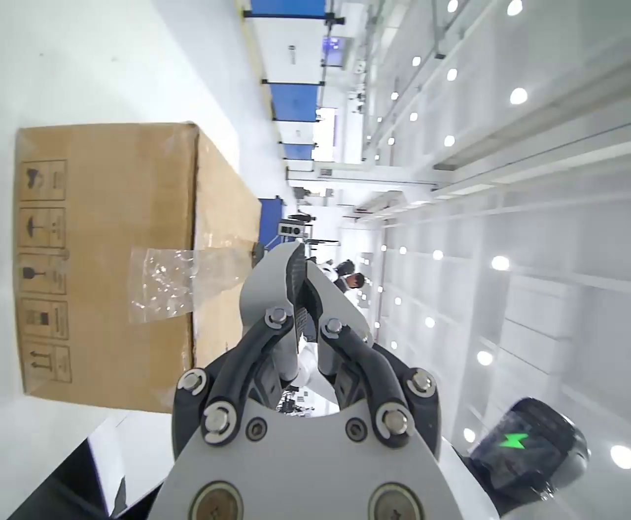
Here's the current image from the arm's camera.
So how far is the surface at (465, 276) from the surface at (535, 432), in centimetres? Roughly 607.9 centimetres in a straight line.
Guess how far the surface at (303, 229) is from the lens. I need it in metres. I'd say 0.566 metres.
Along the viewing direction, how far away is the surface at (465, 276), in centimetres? 553.7 centimetres or so.
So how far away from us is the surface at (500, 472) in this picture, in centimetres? About 42.5 centimetres.
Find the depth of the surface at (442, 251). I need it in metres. About 6.400 metres.
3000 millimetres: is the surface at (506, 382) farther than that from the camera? yes
